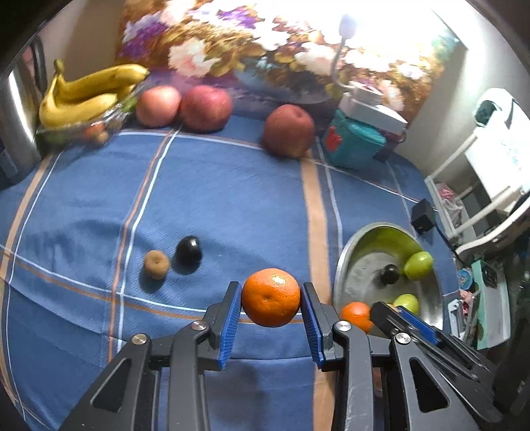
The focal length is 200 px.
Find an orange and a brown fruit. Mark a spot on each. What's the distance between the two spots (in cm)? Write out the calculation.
Orange: pixel (271, 292), depth ≈ 10.9 cm
Brown fruit: pixel (290, 127), depth ≈ 24.5 cm
Gap across the image ≈ 17.6 cm
Depth gap = 24.5 - 10.9 = 13.6 cm
Total distance = sqrt(gap across the image^2 + depth gap^2) = sqrt(17.6^2 + 13.6^2) = 22.2 cm
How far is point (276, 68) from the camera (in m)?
0.247
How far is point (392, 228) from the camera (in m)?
0.253
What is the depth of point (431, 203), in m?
0.419
